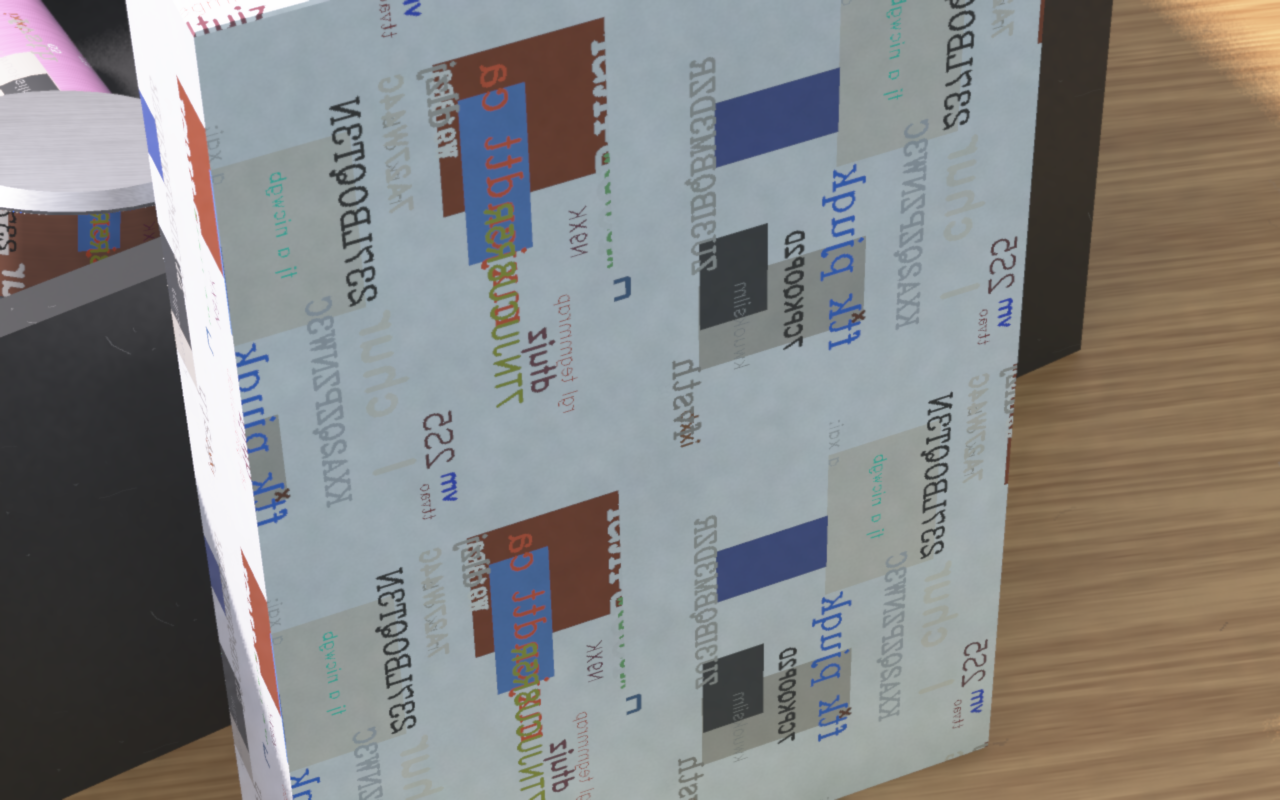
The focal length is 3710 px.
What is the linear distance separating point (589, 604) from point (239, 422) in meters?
0.122

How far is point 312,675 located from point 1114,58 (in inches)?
17.68

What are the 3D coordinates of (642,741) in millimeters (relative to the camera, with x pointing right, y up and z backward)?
(1, -87, -950)

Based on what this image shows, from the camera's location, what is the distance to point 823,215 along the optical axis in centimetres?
84.8

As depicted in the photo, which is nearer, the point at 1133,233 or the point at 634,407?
the point at 634,407

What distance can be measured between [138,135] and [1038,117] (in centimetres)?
25.2

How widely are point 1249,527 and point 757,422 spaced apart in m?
0.238

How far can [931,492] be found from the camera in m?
0.930

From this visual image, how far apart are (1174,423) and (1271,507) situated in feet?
0.140

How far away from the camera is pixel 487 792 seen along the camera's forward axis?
0.938 metres

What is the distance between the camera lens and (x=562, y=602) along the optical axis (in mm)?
901

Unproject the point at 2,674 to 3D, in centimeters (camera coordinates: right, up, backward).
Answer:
(-16.5, -7.1, -96.3)

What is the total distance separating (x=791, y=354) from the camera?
87.5cm

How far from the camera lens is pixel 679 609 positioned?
92.1cm

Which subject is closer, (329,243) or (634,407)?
(329,243)

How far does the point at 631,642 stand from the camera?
3.024 feet

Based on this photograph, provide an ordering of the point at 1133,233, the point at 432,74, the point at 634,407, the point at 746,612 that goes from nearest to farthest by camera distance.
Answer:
the point at 432,74 < the point at 634,407 < the point at 746,612 < the point at 1133,233

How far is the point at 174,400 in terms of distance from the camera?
933 millimetres

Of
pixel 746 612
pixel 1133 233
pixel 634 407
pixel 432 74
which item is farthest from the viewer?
pixel 1133 233

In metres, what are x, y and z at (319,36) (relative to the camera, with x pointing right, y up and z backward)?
(-0.065, 0.074, -0.753)

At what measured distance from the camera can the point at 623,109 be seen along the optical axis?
80.1 cm

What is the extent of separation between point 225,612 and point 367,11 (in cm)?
22.0
